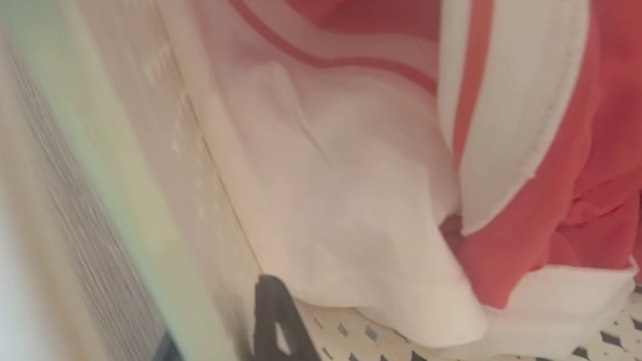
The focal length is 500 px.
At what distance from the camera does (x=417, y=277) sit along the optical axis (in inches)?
5.39

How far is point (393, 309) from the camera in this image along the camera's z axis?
0.470 feet

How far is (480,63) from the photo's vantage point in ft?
0.32

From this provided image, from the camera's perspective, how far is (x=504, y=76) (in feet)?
0.32

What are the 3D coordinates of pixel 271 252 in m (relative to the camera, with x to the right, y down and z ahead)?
(-0.016, 0.022, 0.155)

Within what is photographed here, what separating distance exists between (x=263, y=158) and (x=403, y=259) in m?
0.05

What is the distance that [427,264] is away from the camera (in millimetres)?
136

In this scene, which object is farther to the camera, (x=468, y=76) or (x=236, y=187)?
(x=236, y=187)

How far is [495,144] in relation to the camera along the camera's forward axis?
107 millimetres

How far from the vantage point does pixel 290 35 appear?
0.14 metres

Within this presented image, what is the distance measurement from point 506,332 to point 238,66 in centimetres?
11.2

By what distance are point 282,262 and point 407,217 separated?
1.64 inches

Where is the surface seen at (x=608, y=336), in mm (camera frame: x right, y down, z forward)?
(91, 50, 168)

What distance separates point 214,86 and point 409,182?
0.06m

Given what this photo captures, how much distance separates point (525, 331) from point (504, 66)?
9.3cm

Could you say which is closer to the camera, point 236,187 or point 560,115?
point 560,115

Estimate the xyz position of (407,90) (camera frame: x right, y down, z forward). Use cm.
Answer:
(2.2, -2.3, 13.8)

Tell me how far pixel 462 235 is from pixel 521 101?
0.04 meters

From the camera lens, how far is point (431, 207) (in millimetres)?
135

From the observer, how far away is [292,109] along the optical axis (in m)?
0.15
